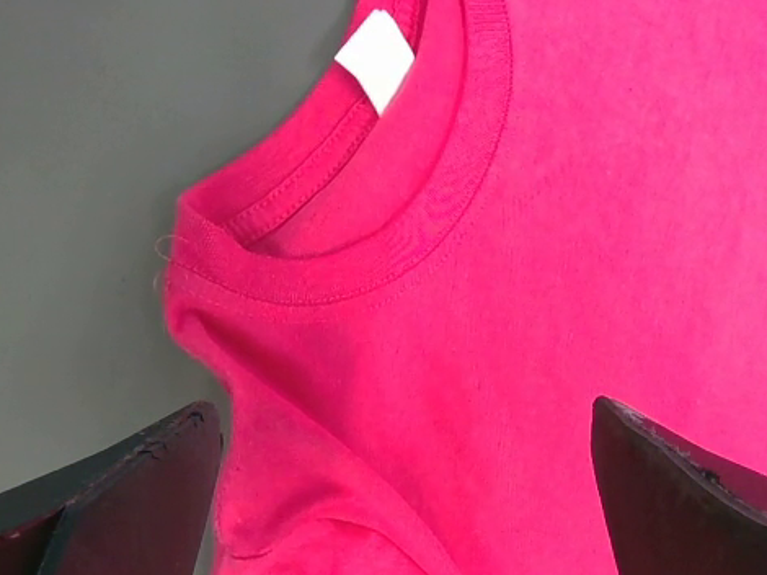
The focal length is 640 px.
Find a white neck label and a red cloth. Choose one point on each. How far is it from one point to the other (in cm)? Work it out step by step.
White neck label: at (377, 54), depth ≈ 23.4 cm
Red cloth: at (627, 187), depth ≈ 26.8 cm
Difference in the image plane ≈ 11.2 cm
Depth difference = 26.8 - 23.4 = 3.4 cm
Straight-line distance = sqrt(difference in the image plane^2 + depth difference^2) = sqrt(11.2^2 + 3.4^2) = 11.7 cm
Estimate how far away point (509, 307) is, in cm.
25.1
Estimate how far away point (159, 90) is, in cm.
22.2
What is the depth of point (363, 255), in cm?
23.5
